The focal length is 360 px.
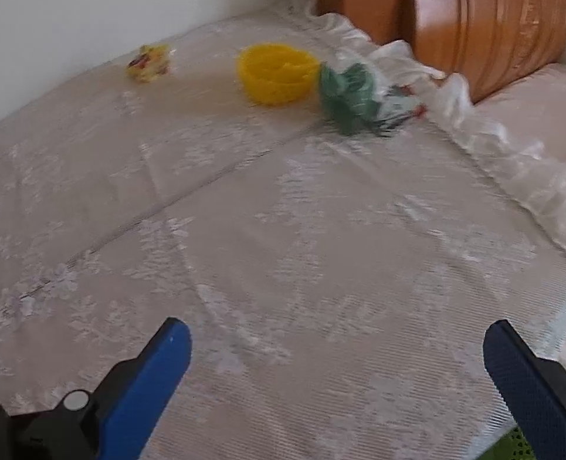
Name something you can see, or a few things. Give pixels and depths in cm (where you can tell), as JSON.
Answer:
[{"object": "crumpled green wrapper", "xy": [352, 98], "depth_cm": 33.1}, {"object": "small yellow scrap", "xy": [148, 63], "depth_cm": 38.0}, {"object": "lace-covered table", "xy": [256, 257]}, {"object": "yellow cup", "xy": [277, 73], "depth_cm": 34.3}]

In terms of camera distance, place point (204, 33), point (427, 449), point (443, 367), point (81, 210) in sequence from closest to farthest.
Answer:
point (427, 449) → point (443, 367) → point (81, 210) → point (204, 33)

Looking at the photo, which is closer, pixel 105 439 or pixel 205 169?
pixel 105 439

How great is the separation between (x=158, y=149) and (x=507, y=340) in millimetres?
325

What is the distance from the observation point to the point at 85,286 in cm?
25.3

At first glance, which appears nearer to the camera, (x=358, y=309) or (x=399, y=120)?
(x=358, y=309)

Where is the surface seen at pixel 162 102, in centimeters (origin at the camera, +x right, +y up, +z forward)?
(-13.8, 14.0, 37.2)

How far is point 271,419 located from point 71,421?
6.78 inches

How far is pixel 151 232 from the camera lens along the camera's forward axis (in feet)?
0.922

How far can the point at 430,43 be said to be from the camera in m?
0.571

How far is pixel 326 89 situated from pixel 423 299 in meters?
0.211

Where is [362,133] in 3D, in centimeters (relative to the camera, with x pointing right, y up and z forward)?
(7.9, 9.8, 35.2)

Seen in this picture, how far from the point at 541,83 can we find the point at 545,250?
1177 millimetres

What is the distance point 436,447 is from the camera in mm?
197

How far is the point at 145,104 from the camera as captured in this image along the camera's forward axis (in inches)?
14.56

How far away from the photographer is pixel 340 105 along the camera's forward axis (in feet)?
1.101

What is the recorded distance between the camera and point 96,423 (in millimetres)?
67

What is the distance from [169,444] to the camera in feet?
0.649
